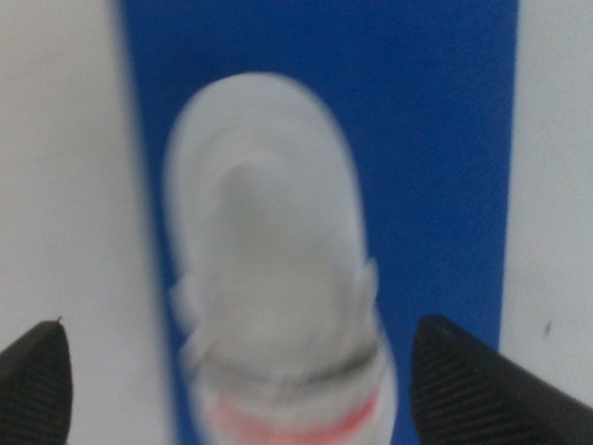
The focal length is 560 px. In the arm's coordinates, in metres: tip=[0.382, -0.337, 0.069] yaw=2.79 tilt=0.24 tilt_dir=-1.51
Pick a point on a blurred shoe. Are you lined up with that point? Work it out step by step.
Blurred shoe: at (272, 247)
Going straight down, the gripper lands at: (253, 302)
Gap right in the picture ~ 0.005 m
Gap up in the picture ~ 0.016 m
Picture right, in the arm's axes = (cos(yaw), sin(yaw)) = (cos(2.79), sin(2.79)) = (-0.939, 0.344)
Picture up, in the arm's axes = (-sin(yaw), cos(yaw)) = (-0.344, -0.939)
Move = gap right * picture right + gap up * picture up = 0.005 * (-0.939, 0.344) + 0.016 * (-0.344, -0.939) = (-0.010, -0.013) m
Goal = tip + move = (0.382, -0.337) + (-0.010, -0.013) = (0.372, -0.350) m
Length of the move = sqrt((-0.010)**2 + (-0.013)**2) = 0.016 m
Lined up (within 0.02 m)? 0.016 < 0.02, so yes
